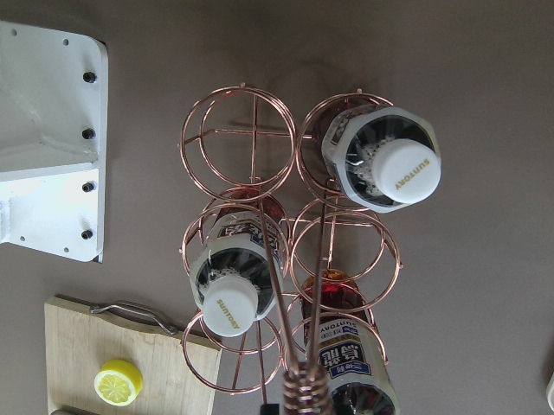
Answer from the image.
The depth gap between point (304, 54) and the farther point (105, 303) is 130mm.
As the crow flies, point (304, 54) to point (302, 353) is 321mm.
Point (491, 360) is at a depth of 447mm.
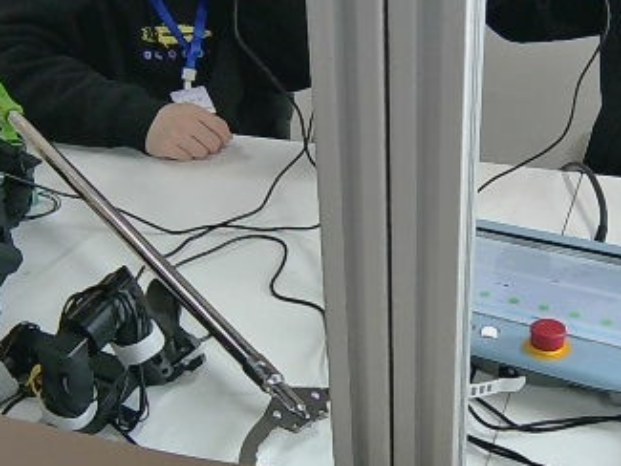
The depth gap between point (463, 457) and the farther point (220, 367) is 346mm.
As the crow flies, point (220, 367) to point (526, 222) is 404mm.
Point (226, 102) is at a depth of 1441mm.
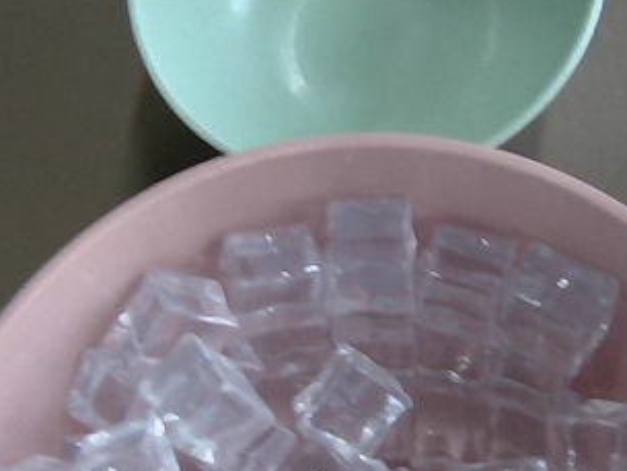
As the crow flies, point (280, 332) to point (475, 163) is 76mm.
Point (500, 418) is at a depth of 259mm.
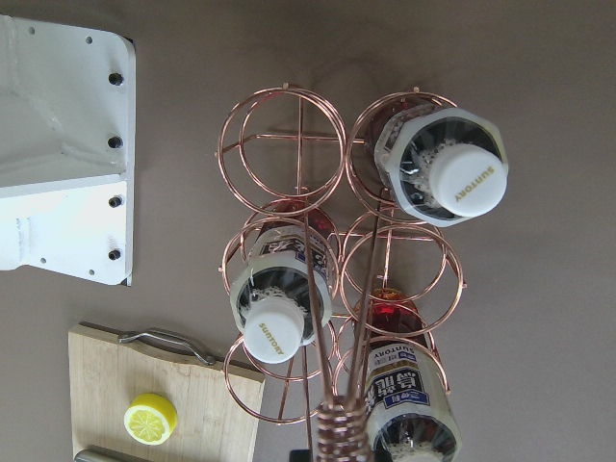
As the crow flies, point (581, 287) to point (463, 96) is 206mm.
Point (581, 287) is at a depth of 409mm.
